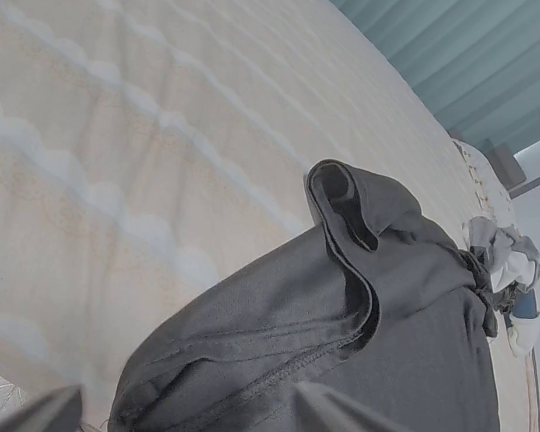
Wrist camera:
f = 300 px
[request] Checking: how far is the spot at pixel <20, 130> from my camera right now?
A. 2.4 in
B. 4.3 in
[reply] B
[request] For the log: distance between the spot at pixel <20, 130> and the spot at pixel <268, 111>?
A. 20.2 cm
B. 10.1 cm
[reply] A
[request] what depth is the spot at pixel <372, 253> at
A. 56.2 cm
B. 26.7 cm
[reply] B
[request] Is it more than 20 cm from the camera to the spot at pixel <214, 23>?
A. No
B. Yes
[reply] B
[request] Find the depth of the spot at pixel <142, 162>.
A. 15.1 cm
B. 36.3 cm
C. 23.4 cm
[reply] A
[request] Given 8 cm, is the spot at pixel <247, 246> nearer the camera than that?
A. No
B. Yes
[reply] A
